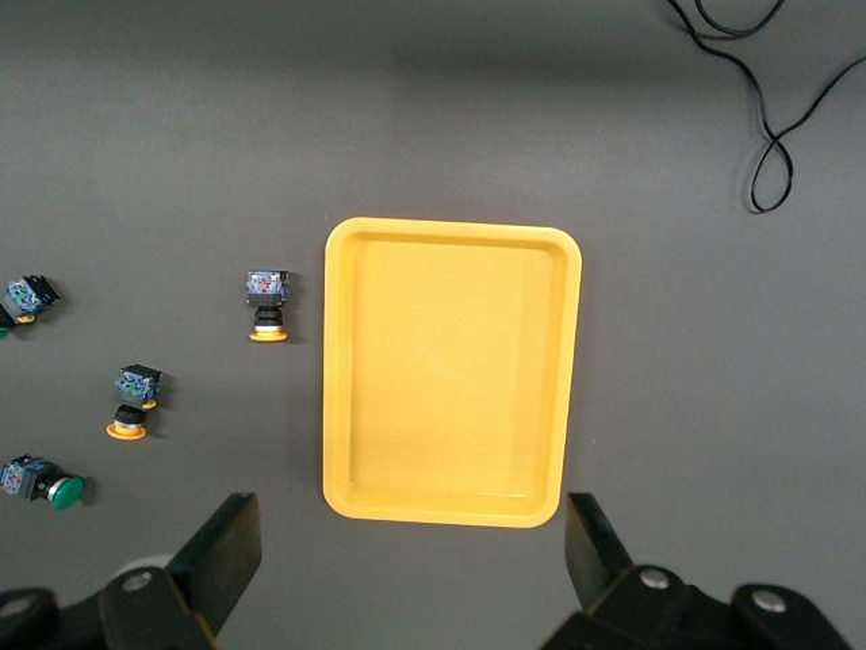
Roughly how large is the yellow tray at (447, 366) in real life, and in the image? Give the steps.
Physical size ≈ 33.7 cm
Edge pixels: (440, 524), (455, 222)
Size in pixels = sqrt((455 - 440)^2 + (524 - 222)^2) = 302 px
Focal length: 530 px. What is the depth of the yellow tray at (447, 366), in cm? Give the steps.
Distance = focal length * physical size / size in pixels = 530 * 33.7 / 302 = 59.1 cm
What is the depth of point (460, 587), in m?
0.64
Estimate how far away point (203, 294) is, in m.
0.59
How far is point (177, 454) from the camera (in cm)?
62.0
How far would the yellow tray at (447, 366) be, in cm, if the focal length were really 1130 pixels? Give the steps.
Distance = focal length * physical size / size in pixels = 1130 * 33.7 / 302 = 126.1 cm
